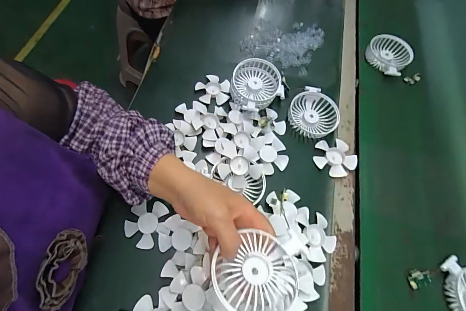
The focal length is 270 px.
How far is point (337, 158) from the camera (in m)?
0.470
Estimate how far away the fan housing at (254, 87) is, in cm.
51.6
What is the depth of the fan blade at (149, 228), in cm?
41.3
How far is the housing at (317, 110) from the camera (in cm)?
50.6
